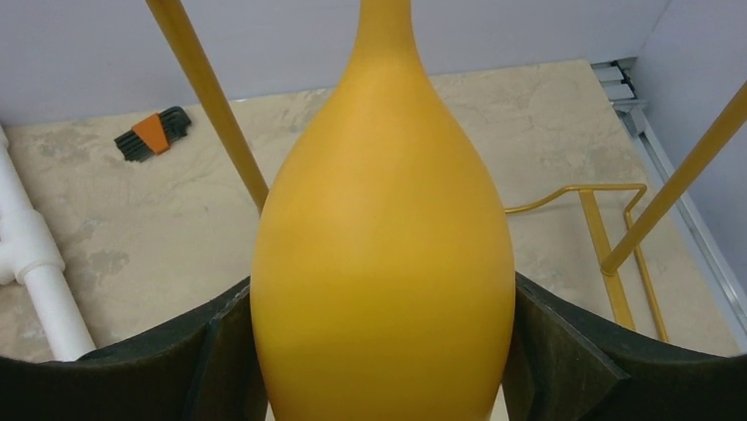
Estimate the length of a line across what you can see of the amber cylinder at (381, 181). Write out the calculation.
Physical span ≈ 5.0 cm
Edges: (275, 181), (491, 181)
Span in pixels = 491 - 275 = 216 px
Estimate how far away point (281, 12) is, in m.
0.41
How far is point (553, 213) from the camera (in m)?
0.40
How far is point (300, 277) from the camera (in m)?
0.09
